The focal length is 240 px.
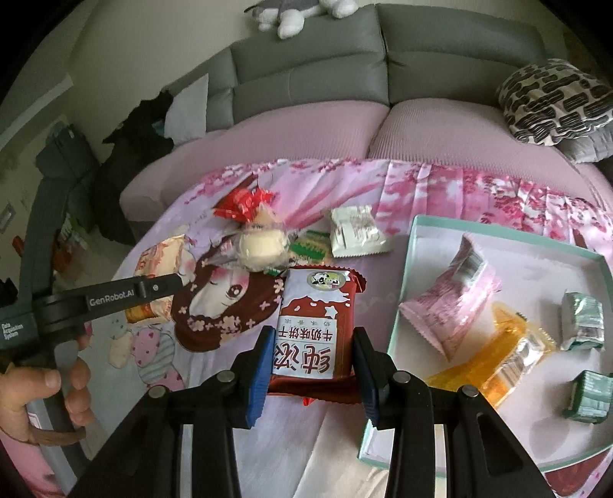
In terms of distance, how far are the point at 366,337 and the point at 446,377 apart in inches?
3.43

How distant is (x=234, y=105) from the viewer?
0.975 m

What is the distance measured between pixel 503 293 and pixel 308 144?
0.513 meters

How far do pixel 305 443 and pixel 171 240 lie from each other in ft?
0.728

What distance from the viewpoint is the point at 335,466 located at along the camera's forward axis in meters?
0.135

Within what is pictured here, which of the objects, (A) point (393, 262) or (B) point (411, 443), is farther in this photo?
(A) point (393, 262)

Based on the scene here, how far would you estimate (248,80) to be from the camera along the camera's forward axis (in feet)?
2.949

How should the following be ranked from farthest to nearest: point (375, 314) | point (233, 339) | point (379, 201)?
point (379, 201)
point (233, 339)
point (375, 314)

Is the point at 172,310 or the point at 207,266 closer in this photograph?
the point at 172,310

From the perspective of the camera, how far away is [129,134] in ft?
3.081

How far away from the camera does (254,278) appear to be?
10.88 inches

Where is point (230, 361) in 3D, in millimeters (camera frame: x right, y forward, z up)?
(-82, 216, -92)

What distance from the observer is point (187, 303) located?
28.1 centimetres

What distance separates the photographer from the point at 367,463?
0.111m

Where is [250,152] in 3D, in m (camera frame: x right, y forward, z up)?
(-0.166, 0.579, 0.326)

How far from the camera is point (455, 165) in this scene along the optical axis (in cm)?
32.7

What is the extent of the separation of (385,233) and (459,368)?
177mm

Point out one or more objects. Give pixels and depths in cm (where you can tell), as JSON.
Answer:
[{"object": "grey sofa", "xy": [344, 69], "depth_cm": 69.3}, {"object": "clear-wrapped bun", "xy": [260, 245]}, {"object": "red-brown milk biscuit packet", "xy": [317, 326], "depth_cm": 11.4}, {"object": "green packet", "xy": [310, 247], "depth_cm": 25.7}, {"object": "black-and-white cushion", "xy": [551, 100]}, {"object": "white packet", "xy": [356, 230], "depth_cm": 24.5}]
